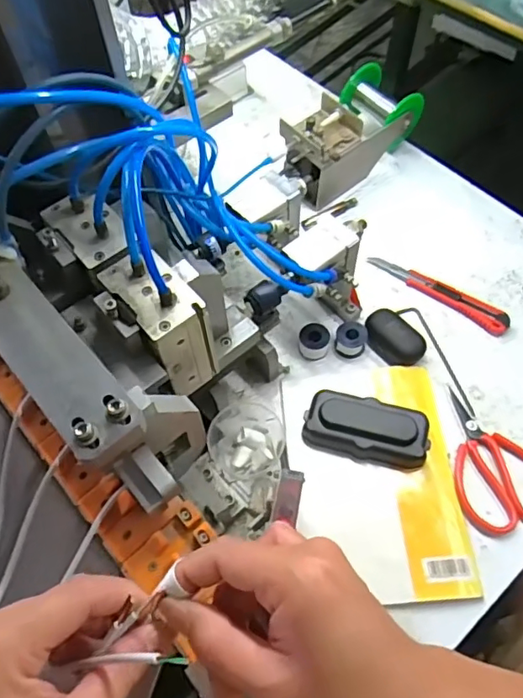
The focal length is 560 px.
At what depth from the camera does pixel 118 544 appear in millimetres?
346

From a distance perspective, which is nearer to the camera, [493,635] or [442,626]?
[442,626]

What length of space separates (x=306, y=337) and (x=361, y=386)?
71 millimetres

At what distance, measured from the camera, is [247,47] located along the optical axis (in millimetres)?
588

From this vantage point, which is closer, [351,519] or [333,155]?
[351,519]

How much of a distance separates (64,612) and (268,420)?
30.2 cm

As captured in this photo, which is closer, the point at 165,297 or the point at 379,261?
the point at 165,297

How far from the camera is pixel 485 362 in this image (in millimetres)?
538

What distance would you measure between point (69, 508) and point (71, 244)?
0.588ft

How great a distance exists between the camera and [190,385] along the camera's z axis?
0.420 meters

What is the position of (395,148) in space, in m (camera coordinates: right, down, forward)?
(0.165, -0.246, 0.681)

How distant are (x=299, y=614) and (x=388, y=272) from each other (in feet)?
1.417

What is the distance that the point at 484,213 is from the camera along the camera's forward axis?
2.087 ft

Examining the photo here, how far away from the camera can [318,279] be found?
478mm

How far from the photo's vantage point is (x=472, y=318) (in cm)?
56.2

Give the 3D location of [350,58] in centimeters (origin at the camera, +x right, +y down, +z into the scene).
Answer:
(27.6, -90.4, 172.9)

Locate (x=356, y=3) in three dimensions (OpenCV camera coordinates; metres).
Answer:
(0.313, -1.141, 1.836)

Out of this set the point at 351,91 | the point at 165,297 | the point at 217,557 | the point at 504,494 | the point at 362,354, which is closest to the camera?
the point at 217,557

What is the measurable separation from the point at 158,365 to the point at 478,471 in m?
0.299

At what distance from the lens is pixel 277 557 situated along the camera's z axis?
0.242 metres

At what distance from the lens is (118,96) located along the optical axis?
0.399 m

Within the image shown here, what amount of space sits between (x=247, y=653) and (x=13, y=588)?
0.552 ft

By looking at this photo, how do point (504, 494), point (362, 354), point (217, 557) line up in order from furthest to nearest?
point (362, 354), point (504, 494), point (217, 557)
